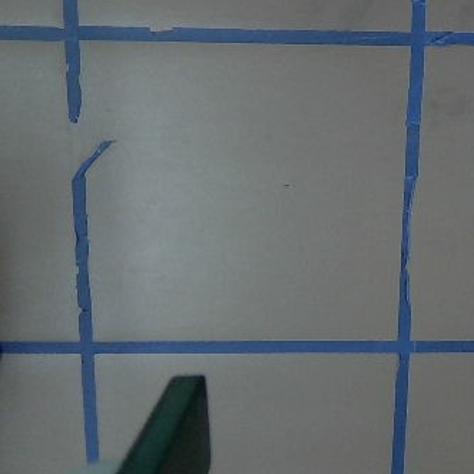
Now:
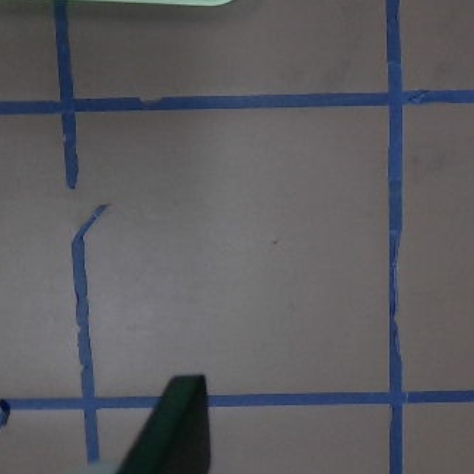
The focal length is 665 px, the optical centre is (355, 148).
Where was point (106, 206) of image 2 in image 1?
[111, 143]
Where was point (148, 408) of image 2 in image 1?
[148, 353]
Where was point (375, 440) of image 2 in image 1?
[381, 389]
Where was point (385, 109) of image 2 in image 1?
[407, 50]
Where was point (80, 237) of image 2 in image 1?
[82, 174]
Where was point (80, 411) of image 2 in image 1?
[77, 356]
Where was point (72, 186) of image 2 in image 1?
[74, 120]
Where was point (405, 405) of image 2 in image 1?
[413, 355]
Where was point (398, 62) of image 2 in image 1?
[423, 1]
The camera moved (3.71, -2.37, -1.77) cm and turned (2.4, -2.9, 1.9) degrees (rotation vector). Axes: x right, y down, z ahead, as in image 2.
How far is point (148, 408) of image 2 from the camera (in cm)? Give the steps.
Match in image 1: (148, 353)
Lens distortion: small
Corrected for the turn = (148, 353) rotated by (-2.4, 2.9, -1.9) degrees = (189, 387)
Disparity in x = 189 - 148 = 41 px
Pixels from centre = 189 - 355 = -166 px
Depth = (focal length * move right - pixels from centre * move ahead) / disparity = (665 * 3.71 - (-166) * (-1.77)) / 41 = (2467.15 - 293.82) / 41 = 2173.33 / 41 = 53.0 cm
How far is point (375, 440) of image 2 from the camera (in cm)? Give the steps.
Match in image 1: (381, 389)
Lens distortion: small
Corrected for the turn = (381, 389) rotated by (-2.4, 2.9, -1.9) degrees = (424, 420)
Disparity in x = 424 - 375 = 49 px
Pixels from centre = 424 - 355 = 69 px
Depth = (focal length * move right - pixels from centre * move ahead) / disparity = (665 * 3.71 - 69 * (-1.77)) / 49 = (2467.15 - (-122.13)) / 49 = 2589.28 / 49 = 52.8 cm
